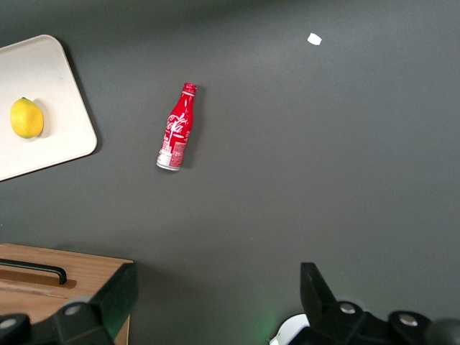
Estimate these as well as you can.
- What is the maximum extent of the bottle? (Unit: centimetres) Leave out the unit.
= 18.1
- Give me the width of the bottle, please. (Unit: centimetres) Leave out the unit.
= 5.1
